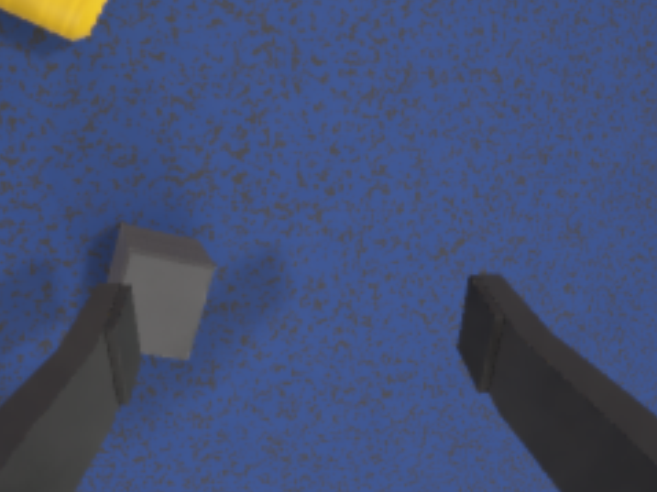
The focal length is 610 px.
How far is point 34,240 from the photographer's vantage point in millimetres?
158

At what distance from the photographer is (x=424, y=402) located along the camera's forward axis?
232 millimetres

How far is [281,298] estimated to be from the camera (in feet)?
0.64

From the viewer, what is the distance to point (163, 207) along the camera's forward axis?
6.72 inches

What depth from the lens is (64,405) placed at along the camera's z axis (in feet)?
0.29

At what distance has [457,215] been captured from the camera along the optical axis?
0.21m

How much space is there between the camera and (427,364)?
22.7 cm

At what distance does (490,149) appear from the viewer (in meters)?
0.21
